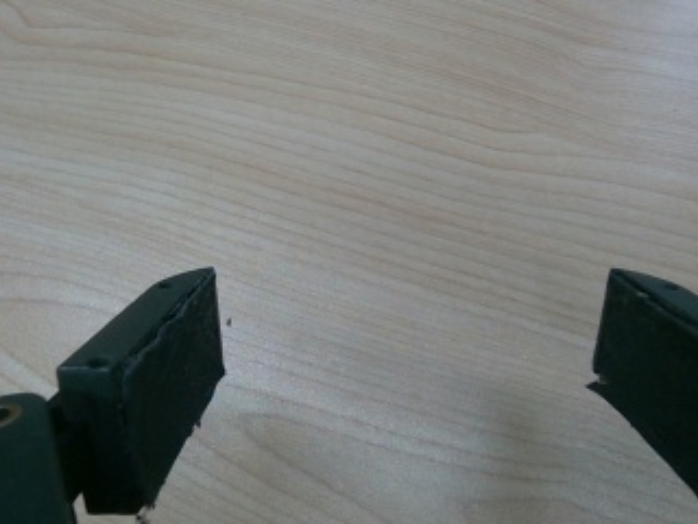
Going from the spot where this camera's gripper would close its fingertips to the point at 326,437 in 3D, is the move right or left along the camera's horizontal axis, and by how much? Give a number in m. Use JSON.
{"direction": "left", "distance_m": 0.019}

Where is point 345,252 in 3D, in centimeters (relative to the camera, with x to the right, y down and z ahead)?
(-0.1, -0.3, 14.8)

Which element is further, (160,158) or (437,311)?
(160,158)

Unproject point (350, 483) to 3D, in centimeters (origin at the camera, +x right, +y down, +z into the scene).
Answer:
(0.0, 5.3, 11.4)

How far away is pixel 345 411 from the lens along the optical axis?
0.123 metres

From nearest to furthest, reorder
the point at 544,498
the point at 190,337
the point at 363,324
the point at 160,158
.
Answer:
the point at 190,337, the point at 544,498, the point at 363,324, the point at 160,158

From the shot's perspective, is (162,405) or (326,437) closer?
(162,405)

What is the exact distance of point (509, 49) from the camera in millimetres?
199

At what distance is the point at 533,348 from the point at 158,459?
0.325 feet

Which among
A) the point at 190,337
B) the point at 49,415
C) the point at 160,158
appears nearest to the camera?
the point at 49,415

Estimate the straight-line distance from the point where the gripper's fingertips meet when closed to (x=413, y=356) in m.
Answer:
0.027

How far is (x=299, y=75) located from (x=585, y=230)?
124 mm

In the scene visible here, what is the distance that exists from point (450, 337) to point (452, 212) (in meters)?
0.044

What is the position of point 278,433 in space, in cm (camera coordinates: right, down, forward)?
(-1.8, 4.3, 12.0)

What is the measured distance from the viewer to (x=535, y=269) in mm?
143

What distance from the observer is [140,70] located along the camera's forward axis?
0.641 feet

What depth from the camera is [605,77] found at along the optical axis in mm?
188

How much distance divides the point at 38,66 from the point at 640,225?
0.238 meters

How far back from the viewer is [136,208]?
6.25 inches

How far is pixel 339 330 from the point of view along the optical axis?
13.4 centimetres

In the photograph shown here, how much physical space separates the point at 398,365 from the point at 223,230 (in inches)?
2.76

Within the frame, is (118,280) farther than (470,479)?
Yes

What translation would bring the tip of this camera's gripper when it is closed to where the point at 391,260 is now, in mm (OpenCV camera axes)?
(0, -7, 34)

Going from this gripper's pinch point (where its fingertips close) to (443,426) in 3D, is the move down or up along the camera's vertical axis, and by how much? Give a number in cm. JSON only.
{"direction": "down", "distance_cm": 3.6}

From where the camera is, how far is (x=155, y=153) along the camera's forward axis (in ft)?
0.561

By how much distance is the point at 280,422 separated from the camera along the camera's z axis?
0.122 m
